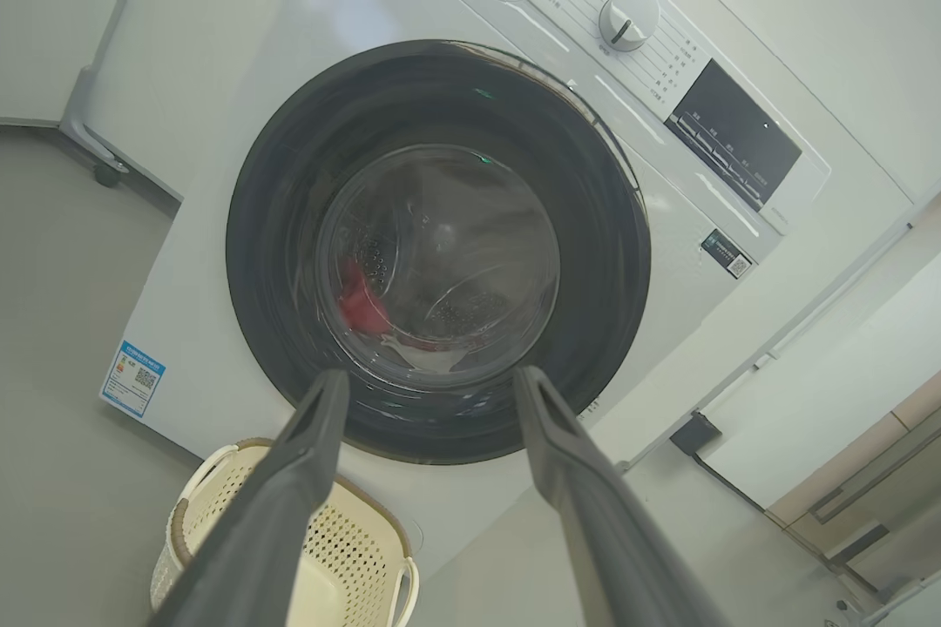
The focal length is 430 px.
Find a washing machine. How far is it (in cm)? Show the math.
Location: (505, 175)
Edges: (225, 116), (667, 354)
Size in pixels = √((667 − 225)² + (354 − 116)²) = 502 px
Real size ≈ 55.8 cm
Depth = focal length × real size / size in pixels = 430 × 55.8 / 502 = 47.8 cm
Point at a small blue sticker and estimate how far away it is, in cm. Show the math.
Location: (138, 371)
Edges: (110, 369), (154, 390)
Size in pixels = √((154 − 110)² + (390 − 369)²) = 49 px
Real size ≈ 6.5 cm
Depth = focal length × real size / size in pixels = 430 × 6.5 / 49 = 57.0 cm
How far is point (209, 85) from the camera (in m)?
0.94
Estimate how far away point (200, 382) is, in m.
0.56
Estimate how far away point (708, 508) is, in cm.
225.7
